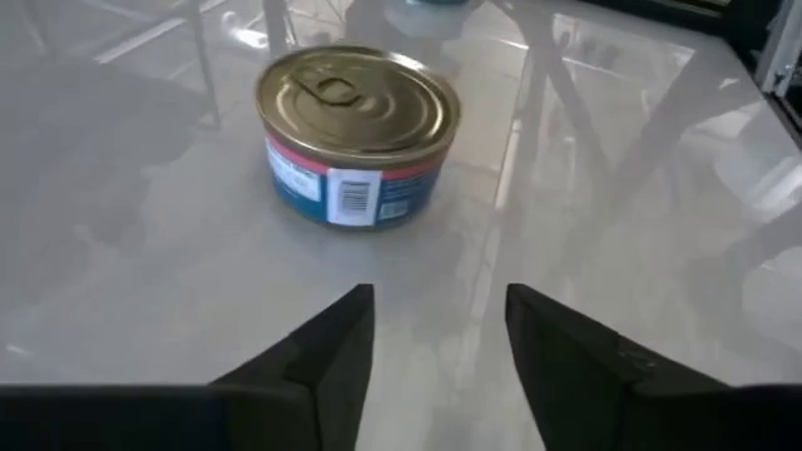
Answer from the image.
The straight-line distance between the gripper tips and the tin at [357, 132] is 7.8 cm.
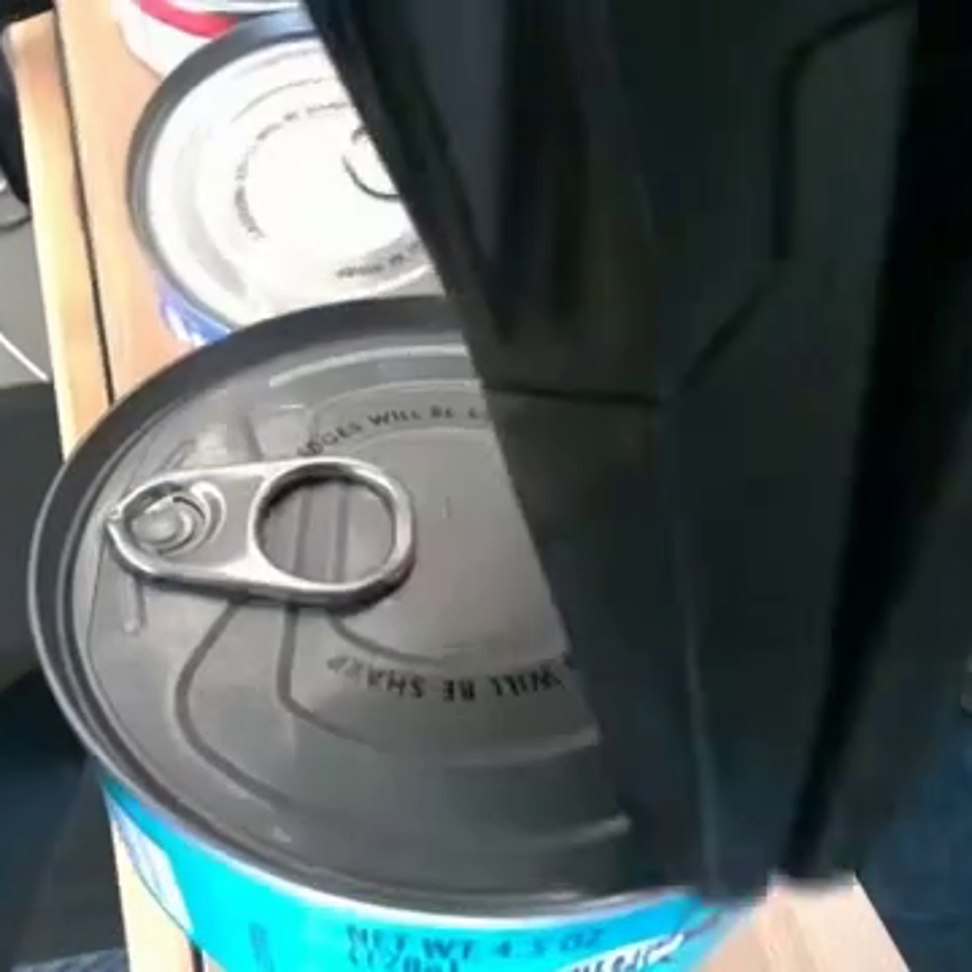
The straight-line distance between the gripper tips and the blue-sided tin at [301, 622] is 2.5 cm.
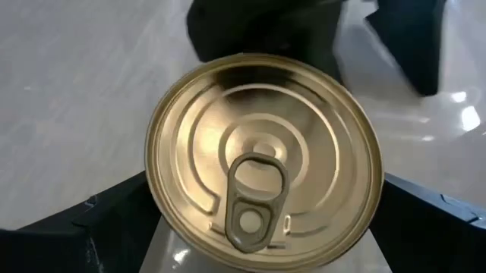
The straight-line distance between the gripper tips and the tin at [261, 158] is 3.0 cm.
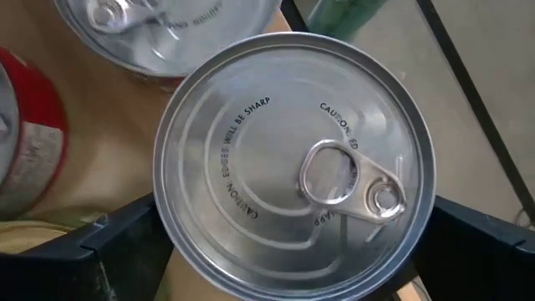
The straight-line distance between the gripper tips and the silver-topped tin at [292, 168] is 3.3 cm.
